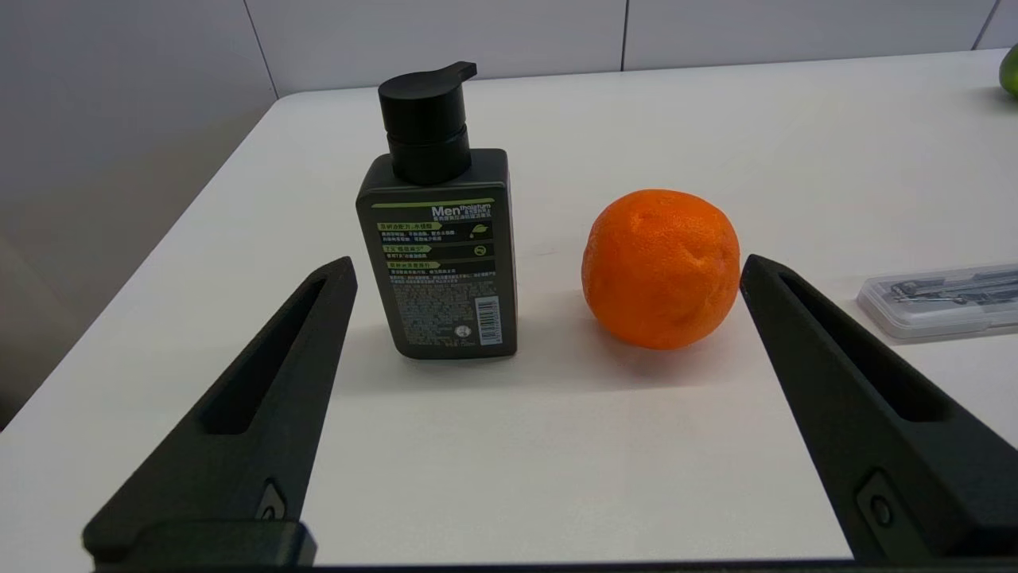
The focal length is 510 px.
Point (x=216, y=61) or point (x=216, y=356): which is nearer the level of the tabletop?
Point (x=216, y=356) is lower.
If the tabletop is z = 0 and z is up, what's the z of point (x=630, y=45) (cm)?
It's 2.8 cm up.
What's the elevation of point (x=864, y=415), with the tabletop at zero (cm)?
It's 13.6 cm up.
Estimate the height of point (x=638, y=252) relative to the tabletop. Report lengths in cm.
Its height is 6.5 cm.
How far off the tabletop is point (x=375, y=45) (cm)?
Its height is 4.6 cm.
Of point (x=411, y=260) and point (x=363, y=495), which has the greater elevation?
Point (x=411, y=260) is higher.
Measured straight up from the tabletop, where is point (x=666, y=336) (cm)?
Its height is 2.8 cm.
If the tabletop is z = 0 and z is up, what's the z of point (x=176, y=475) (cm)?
Its height is 14.6 cm.
